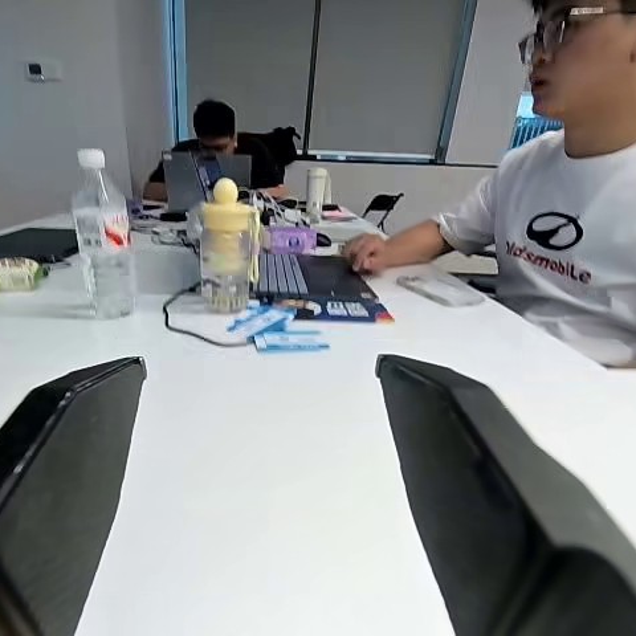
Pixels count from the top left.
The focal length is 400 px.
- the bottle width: 0.07 metres
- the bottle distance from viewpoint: 0.56 metres
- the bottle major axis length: 0.23 metres
